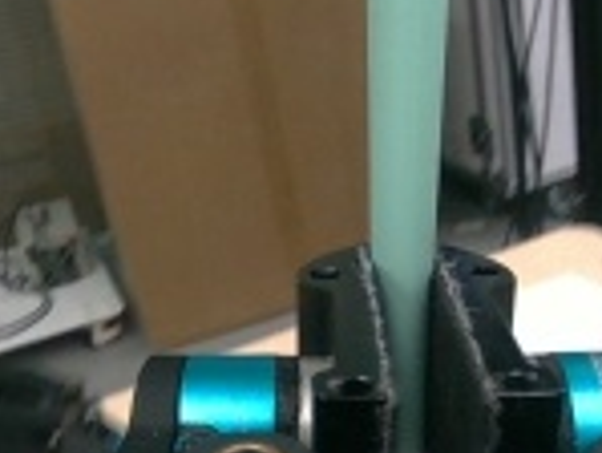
Q1. In the actual world, the point at x=195, y=228 is how far from the point at x=357, y=34? In m, please. Return JSON.
A1. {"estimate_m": 0.58}

Q2. From the camera's viewpoint, is the point at x=357, y=34 closer in than the point at x=10, y=143? Return JSON.
A2. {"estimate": true}

Q3. Is it the case that the point at x=115, y=260 is closer to the camera than the point at x=583, y=70? Return JSON.
A3. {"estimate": false}

Q4. Distance of the point at x=50, y=38 from the lens? In m, please. Return JSON.
A4. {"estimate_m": 2.53}

